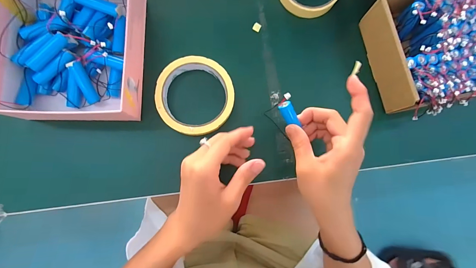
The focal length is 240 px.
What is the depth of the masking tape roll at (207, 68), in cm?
30.0
